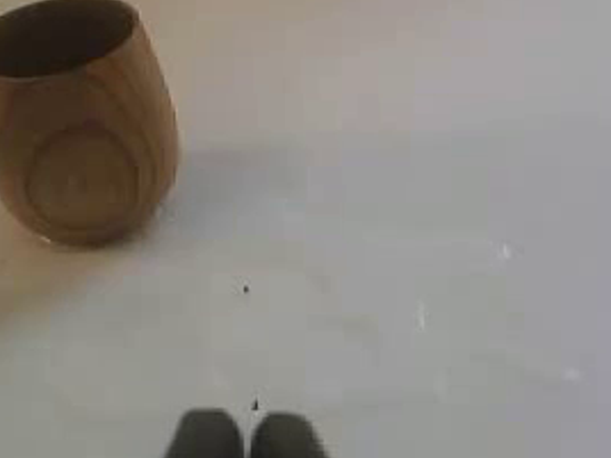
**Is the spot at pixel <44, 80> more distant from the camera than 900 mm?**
No.

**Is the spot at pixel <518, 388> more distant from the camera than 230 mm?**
Yes.

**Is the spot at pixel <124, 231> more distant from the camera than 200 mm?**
Yes.

